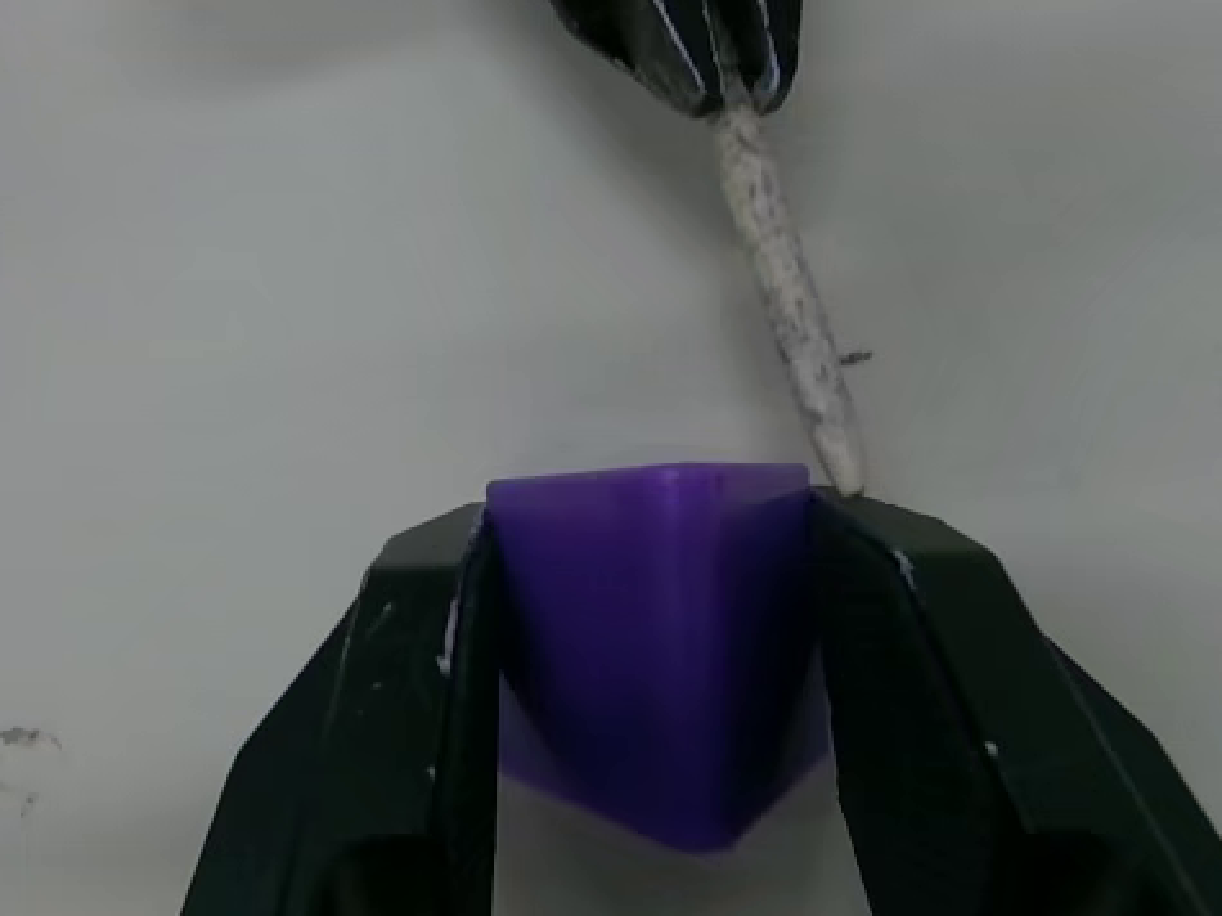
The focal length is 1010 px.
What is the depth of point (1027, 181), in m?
0.11
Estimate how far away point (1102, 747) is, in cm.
6.2
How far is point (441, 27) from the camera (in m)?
0.13
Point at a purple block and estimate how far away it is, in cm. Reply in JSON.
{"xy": [662, 706], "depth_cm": 7.9}
